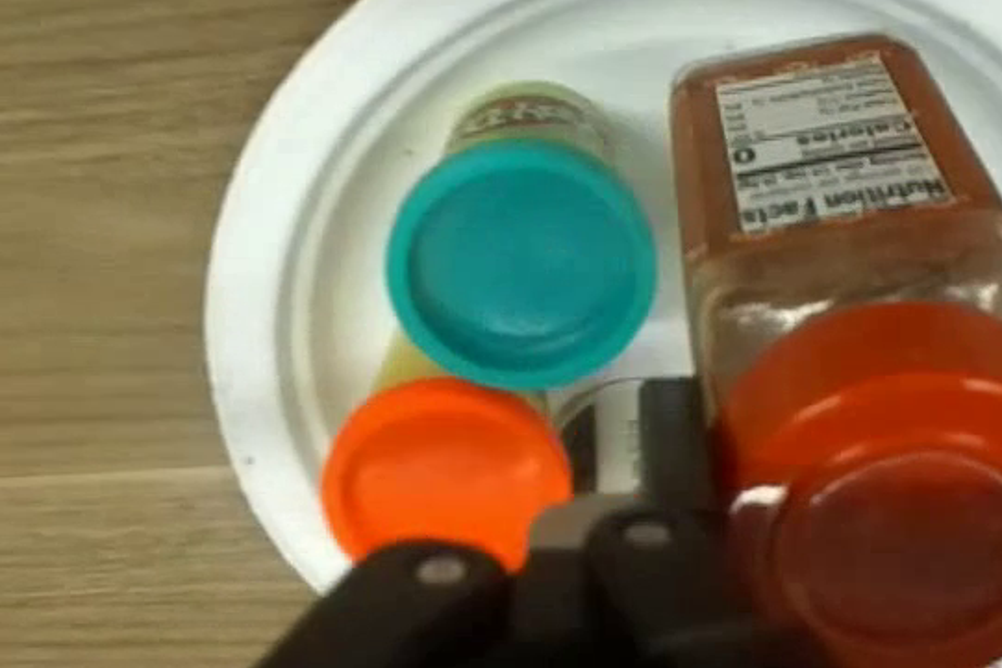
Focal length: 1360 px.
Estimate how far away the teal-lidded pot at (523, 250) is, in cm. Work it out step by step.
Physical size ≈ 4.9 cm
Opposite edges: (390, 297), (632, 192)
Apparent size = √((632 − 390)² + (297 − 192)²) = 264 px
Distance = focal length × physical size ÷ apparent size = 1360 × 4.9 ÷ 264 = 25.2 cm
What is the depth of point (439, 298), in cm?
25.8
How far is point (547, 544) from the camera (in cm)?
13.3
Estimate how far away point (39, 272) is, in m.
0.31
